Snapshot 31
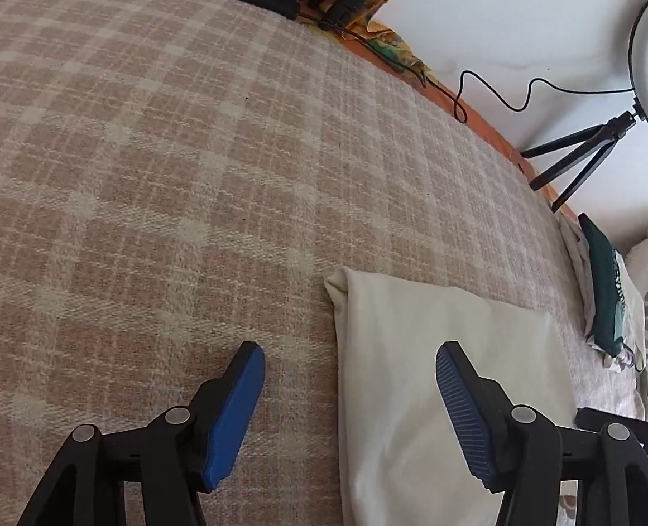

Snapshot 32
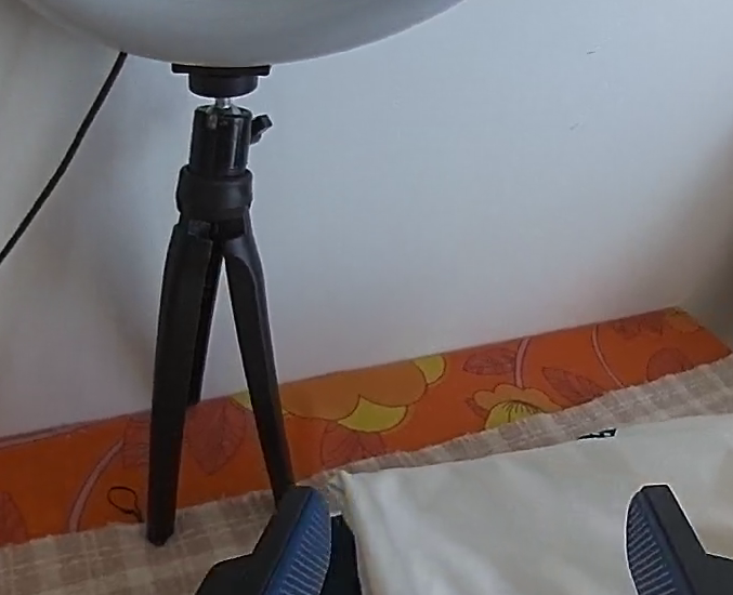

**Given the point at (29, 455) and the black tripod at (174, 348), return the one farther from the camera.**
the point at (29, 455)

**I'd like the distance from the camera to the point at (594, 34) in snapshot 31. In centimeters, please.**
~25.6 centimetres

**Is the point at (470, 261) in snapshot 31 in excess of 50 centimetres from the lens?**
no

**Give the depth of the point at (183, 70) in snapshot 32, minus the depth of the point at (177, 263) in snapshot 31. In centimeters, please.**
11.2 centimetres

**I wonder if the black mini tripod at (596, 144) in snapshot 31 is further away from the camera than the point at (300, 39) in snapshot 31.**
yes

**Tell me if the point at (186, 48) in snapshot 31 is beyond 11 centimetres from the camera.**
yes

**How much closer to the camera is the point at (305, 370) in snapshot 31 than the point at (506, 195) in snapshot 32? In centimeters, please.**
29.5 centimetres

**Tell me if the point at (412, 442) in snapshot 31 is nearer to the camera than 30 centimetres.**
yes

